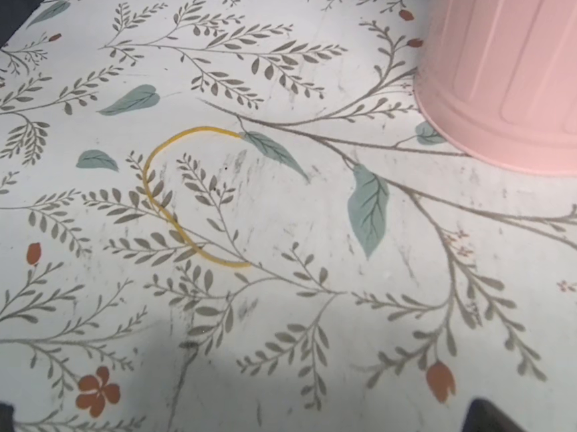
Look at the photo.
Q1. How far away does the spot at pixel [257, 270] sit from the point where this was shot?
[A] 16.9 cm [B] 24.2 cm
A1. A

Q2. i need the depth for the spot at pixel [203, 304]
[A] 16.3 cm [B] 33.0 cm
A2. A

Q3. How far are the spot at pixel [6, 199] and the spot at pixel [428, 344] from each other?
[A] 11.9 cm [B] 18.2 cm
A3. B

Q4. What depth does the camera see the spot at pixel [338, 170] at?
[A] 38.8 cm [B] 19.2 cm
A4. B

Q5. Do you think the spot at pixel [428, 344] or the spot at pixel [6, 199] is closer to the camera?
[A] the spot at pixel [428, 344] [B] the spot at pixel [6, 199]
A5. A

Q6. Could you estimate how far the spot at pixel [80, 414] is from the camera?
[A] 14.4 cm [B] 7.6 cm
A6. A

